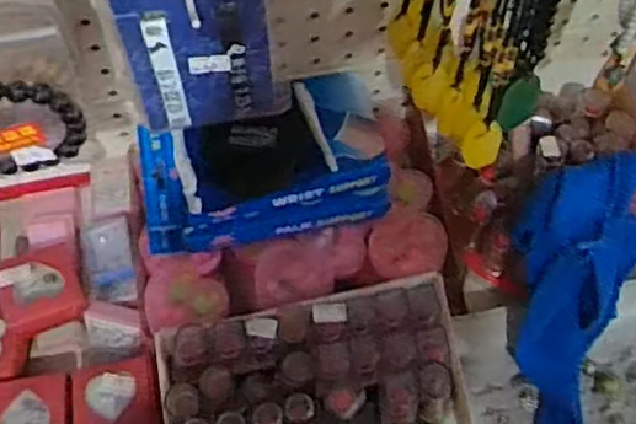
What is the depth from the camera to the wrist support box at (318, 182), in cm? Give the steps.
Edges: (141, 189), (382, 140)
Physical size parallel to the image plane ≈ 17.4 cm
Size in the image = √((382 − 141)² + (189 − 140)²) = 246 px
Focal length ≈ 790 px
Depth = focal length × physical size ÷ size in the image = 790 × 17.4 ÷ 246 = 55.9 cm
